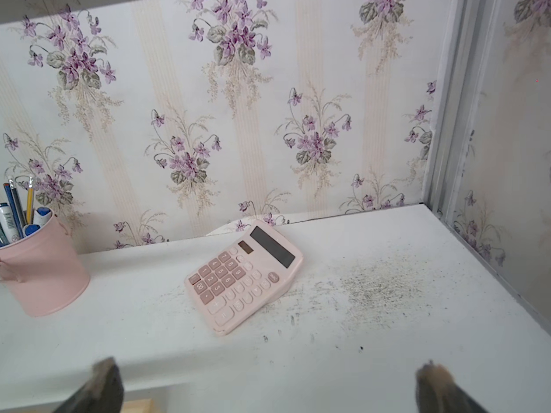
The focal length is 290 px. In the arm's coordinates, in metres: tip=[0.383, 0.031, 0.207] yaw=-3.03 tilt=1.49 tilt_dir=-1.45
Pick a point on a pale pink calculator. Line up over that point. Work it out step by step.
Pale pink calculator: at (250, 274)
Going straight down, the gripper lands: below the picture
Gap right in the picture ≈ -0.044 m
Gap up in the picture ≈ 0.251 m
Picture right, in the arm's axes = (cos(yaw), sin(yaw)) = (cos(-3.03), sin(-3.03)) = (-0.994, -0.111)
Picture up, in the arm's axes = (-sin(yaw), cos(yaw)) = (0.111, -0.994)
Move = gap right × picture right + gap up × picture up = -0.044 × (-0.994, -0.111) + 0.251 × (0.111, -0.994) = (0.072, -0.245) m
New position = tip + move = (0.383, 0.031) + (0.072, -0.245) = (0.455, -0.214) m
Distance to move = √(0.072² + (-0.245)²) = 0.255 m
Lined up already (within 0.02 m)? 0.255 ≥ 0.02, so no
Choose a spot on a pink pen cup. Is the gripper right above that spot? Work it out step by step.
Pink pen cup: at (46, 277)
Going straight down, the gripper lands: below the picture
Gap right in the picture ≈ -0.322 m
Gap up in the picture ≈ 0.244 m
Picture right, in the arm's axes = (cos(yaw), sin(yaw)) = (cos(-3.03), sin(-3.03)) = (-0.994, -0.111)
Picture up, in the arm's axes = (-sin(yaw), cos(yaw)) = (0.111, -0.994)
Move = gap right × picture right + gap up × picture up = -0.322 × (-0.994, -0.111) + 0.244 × (0.111, -0.994) = (0.347, -0.207) m
New position = tip + move = (0.383, 0.031) + (0.347, -0.207) = (0.730, -0.176) m
Distance to move = √(0.347² + (-0.207)²) = 0.404 m
Lined up (within 0.02 m)? 0.404 ≥ 0.02, so no
